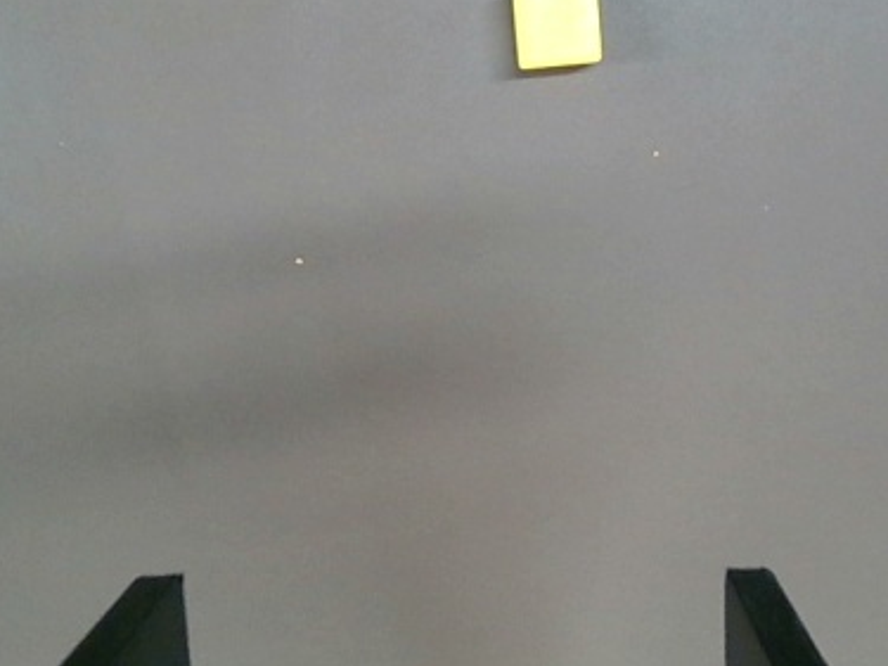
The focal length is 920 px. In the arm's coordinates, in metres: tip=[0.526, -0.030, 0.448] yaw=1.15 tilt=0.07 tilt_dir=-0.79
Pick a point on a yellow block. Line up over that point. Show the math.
Yellow block: at (555, 13)
Where the gripper would land: (511, 221)
Error right in the image: about 0.029 m
Error up in the image: about 0.130 m
Image right, in the arm's axes = (cos(yaw), sin(yaw)) = (cos(1.15), sin(1.15)) = (0.408, 0.913)
Image up, in the arm's axes = (-sin(yaw), cos(yaw)) = (-0.913, 0.408)
Move = error right * image right + error up * image up = 0.029 * (0.408, 0.913) + 0.130 * (-0.913, 0.408) = (-0.107, 0.080) m
Goal = tip + move = (0.526, -0.030) + (-0.107, 0.080) = (0.419, 0.050) m
Length of the move = sqrt((-0.107)^2 + 0.080^2) = 0.134 m
Lined up already (within 0.02 m)? 0.134 >= 0.02, so no
